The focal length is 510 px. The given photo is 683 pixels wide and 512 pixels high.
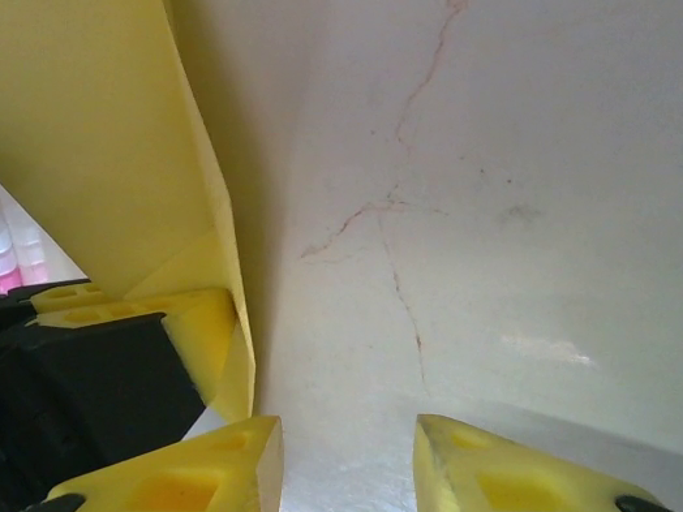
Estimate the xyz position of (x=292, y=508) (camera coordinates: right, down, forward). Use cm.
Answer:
(-2.1, 10.9, 22.0)

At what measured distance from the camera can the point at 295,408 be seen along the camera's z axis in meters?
0.186

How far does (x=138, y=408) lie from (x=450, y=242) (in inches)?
4.16

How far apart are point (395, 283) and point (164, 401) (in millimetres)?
84

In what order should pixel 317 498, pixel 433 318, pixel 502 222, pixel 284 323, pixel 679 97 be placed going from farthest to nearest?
pixel 317 498 → pixel 284 323 → pixel 433 318 → pixel 502 222 → pixel 679 97

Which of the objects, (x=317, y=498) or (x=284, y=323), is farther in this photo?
(x=317, y=498)

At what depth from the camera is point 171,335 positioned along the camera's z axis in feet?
0.509

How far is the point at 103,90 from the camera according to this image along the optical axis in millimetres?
161

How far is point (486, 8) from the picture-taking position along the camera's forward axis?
0.284 feet

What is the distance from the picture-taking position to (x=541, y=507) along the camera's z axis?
0.071 meters

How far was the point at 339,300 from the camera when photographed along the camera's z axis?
0.144 metres

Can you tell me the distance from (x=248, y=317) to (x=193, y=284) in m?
0.023

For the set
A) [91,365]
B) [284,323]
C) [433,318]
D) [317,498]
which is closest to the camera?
[433,318]

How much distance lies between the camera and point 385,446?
0.501ft

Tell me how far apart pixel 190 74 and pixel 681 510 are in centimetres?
16.5

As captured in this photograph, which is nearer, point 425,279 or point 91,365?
point 425,279

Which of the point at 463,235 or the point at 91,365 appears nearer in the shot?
the point at 463,235

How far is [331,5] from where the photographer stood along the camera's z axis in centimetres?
11.1

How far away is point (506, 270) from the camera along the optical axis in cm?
10.1

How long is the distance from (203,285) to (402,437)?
89mm

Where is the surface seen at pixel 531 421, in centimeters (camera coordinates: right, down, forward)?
(4.1, 3.6, 10.9)

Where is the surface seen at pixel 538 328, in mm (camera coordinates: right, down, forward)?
(39, 14, 100)

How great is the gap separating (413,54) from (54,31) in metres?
0.116
